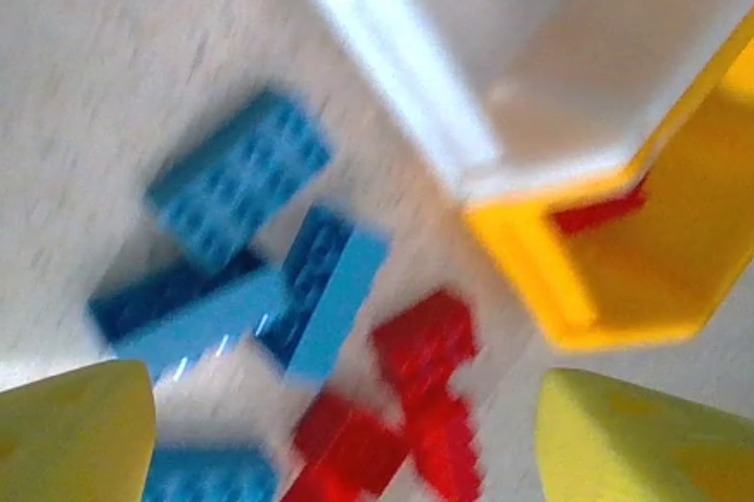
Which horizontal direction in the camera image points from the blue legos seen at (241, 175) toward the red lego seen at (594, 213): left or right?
right
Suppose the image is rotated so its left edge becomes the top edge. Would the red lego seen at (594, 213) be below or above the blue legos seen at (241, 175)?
below
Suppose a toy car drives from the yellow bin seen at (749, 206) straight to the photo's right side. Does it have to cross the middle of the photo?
no
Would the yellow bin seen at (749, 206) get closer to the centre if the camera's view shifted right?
yes
